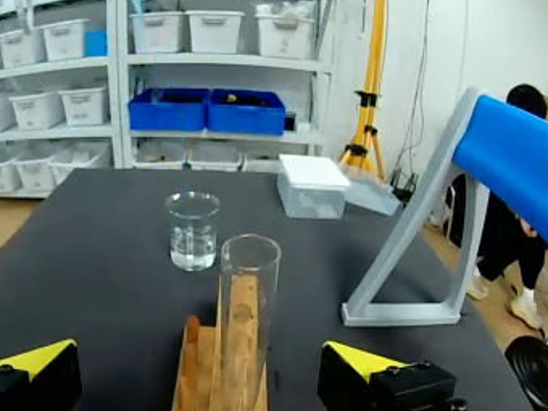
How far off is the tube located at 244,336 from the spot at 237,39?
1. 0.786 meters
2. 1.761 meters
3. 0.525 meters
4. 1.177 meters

2

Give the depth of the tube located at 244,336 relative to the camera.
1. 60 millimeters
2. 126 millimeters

2

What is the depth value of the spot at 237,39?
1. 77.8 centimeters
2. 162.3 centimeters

2

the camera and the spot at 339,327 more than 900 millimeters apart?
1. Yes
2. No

2

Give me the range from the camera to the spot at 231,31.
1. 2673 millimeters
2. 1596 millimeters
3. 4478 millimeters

2

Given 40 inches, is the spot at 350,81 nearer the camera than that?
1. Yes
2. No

2

